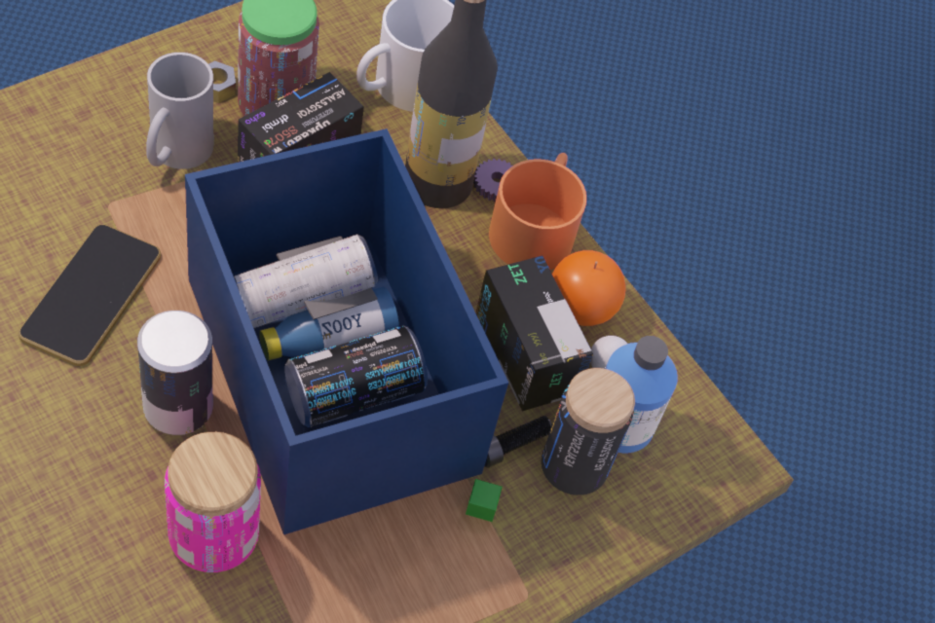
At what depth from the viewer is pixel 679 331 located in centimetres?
264.6

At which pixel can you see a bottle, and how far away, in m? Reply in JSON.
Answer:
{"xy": [329, 328], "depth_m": 1.496}

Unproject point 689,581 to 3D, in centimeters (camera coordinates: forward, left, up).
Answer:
(238.4, -34.1, -41.6)

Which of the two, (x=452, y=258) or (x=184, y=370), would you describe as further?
(x=452, y=258)

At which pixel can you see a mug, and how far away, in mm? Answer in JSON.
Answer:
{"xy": [538, 204], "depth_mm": 1676}

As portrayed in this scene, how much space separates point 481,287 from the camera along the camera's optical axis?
61.14 inches

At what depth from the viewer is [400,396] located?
57.35 inches

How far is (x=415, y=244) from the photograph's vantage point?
1475 mm

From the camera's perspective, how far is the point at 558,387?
152.0cm

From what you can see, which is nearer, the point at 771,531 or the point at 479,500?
the point at 479,500

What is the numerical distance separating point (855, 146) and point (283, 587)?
1873 mm

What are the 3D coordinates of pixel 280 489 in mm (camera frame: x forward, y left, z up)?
(1381, 167, -159)

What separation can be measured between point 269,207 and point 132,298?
17.0 cm

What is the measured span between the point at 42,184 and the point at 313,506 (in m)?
0.482

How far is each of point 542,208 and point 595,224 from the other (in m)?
1.089

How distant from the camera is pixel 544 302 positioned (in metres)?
1.515

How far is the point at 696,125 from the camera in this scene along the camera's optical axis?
291.7cm

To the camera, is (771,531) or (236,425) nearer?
(236,425)

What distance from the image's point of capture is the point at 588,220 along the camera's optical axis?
2.755 m
